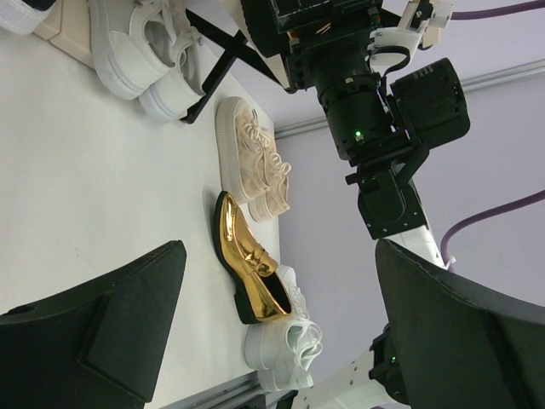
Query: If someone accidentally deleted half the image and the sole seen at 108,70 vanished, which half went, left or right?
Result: Left.
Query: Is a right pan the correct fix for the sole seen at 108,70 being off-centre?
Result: No.
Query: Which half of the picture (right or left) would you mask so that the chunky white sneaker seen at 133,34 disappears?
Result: Left.
